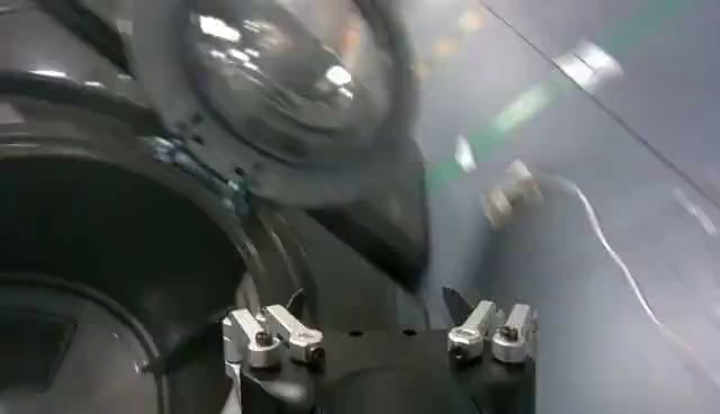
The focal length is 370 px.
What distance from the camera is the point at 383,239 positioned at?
762 mm

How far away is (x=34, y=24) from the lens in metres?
0.451

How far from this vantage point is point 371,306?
67.5 cm

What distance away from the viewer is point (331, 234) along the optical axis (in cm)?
68.1

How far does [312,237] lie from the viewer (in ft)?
2.120
